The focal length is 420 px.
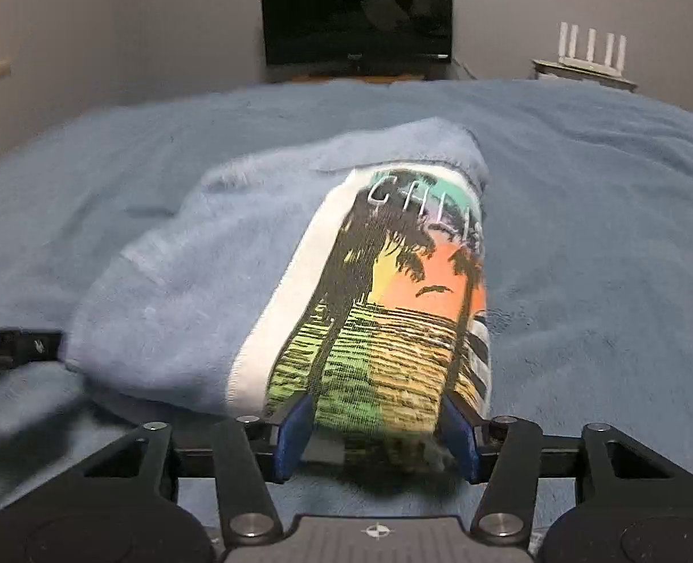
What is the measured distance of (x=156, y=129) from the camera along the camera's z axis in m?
0.63

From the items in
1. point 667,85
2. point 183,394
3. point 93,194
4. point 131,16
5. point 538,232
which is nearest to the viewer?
point 183,394

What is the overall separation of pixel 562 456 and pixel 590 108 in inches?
31.38

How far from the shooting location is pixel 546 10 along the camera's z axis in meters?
1.31

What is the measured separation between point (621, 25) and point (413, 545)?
76.19 inches

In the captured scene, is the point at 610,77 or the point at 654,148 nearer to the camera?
the point at 654,148

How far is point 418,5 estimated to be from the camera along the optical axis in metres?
1.37

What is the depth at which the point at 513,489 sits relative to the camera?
0.06 metres

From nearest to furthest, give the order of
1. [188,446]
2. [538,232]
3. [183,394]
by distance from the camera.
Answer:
[188,446], [183,394], [538,232]

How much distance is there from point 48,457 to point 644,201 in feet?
1.94

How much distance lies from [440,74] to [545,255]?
1494 millimetres

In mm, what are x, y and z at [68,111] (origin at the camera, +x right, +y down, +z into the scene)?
(-1385, -845, 1648)

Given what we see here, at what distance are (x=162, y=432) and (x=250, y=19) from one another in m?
2.00

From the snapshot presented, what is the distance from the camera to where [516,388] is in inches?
8.81

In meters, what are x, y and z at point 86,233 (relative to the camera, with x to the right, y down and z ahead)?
(-0.261, -0.050, 0.366)

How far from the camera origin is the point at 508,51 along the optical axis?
57.24 inches

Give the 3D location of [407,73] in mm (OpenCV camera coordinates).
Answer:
(232, -854, 1577)

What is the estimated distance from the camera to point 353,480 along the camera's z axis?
0.18m

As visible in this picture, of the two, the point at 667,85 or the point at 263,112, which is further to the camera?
the point at 667,85

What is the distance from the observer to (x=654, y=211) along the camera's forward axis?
38.1 cm

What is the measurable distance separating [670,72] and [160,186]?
6.254ft

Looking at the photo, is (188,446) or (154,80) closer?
(188,446)

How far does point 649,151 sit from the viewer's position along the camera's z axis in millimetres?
528
